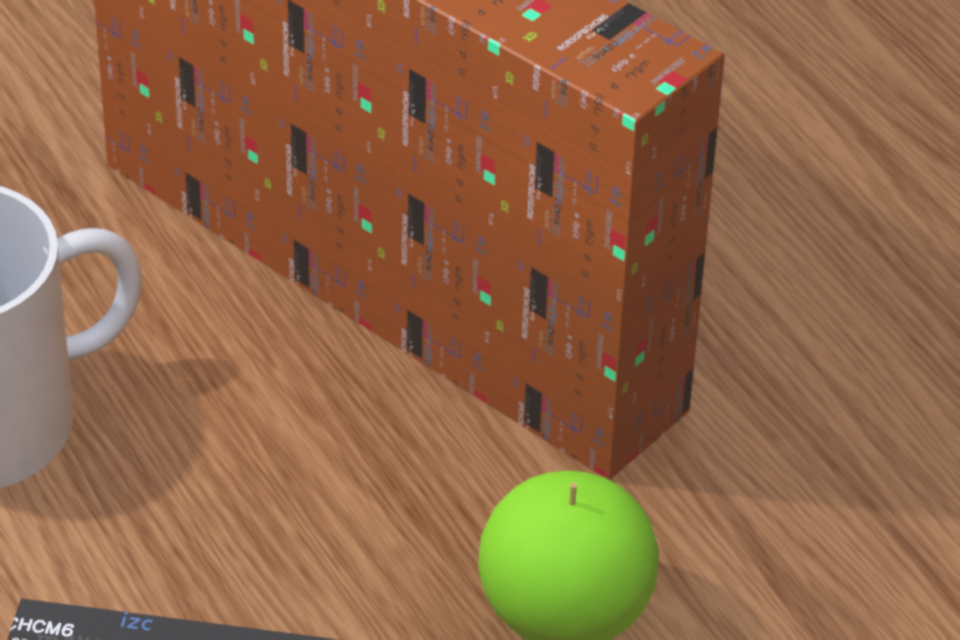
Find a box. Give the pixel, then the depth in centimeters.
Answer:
[449,183], 125.3 centimeters

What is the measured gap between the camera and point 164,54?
1.343 meters

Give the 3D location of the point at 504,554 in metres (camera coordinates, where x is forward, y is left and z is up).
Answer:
(1.190, -0.009, -0.089)

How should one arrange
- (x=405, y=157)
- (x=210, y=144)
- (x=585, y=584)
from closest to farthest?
(x=585, y=584) → (x=405, y=157) → (x=210, y=144)

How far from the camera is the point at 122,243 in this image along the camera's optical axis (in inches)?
50.29

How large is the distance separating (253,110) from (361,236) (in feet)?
0.231

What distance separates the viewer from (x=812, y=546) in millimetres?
1266

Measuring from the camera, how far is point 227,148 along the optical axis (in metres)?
1.349

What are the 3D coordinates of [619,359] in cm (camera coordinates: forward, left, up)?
(124.0, -5.5, -1.6)

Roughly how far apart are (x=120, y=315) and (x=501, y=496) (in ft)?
0.579

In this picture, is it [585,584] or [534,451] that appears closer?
[585,584]

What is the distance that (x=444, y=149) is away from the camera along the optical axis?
1.243 meters

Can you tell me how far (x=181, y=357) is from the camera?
4.383ft

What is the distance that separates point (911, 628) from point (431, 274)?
0.245 meters

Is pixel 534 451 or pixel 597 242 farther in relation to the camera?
pixel 534 451

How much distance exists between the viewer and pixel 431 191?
1264 millimetres

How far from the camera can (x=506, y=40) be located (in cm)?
118.6

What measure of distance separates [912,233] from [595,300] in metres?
0.232
